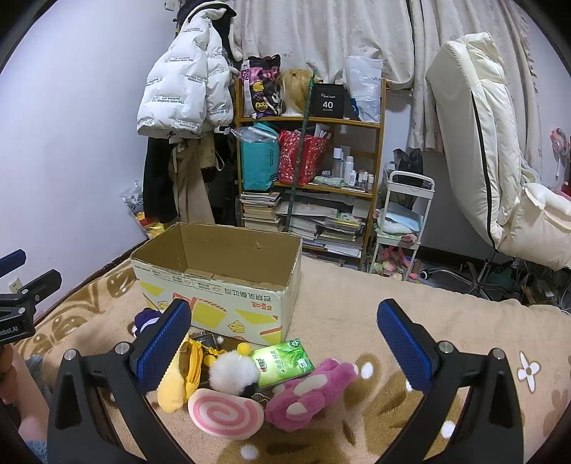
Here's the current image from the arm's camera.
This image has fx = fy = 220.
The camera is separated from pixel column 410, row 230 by 80.6 centimeters.
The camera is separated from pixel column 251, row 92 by 84.8 centimeters.
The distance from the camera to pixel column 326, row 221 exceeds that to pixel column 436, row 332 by 79.0 centimeters.
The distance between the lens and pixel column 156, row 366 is 6.4 centimeters.
